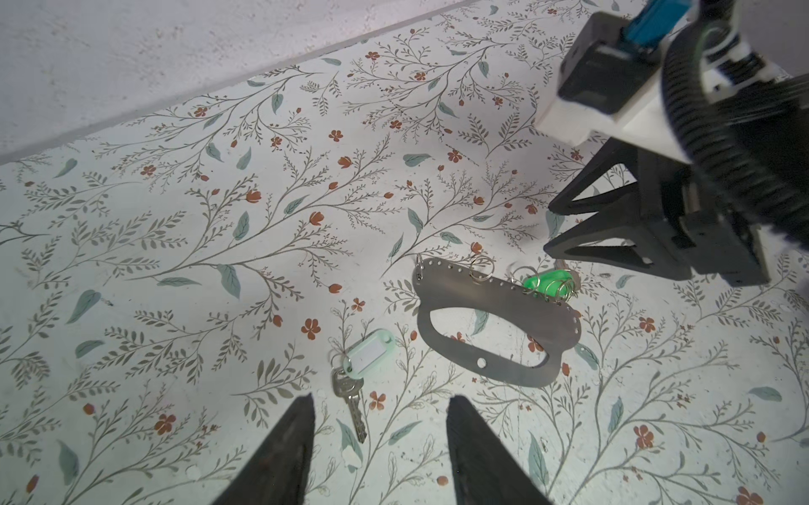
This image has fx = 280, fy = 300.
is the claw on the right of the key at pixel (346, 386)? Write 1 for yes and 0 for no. 1
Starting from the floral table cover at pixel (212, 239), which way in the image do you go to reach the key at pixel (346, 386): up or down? Down
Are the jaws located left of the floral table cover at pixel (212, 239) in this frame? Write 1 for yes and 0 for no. 0
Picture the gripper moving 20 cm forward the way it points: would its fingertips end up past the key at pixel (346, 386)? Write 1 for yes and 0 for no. 1
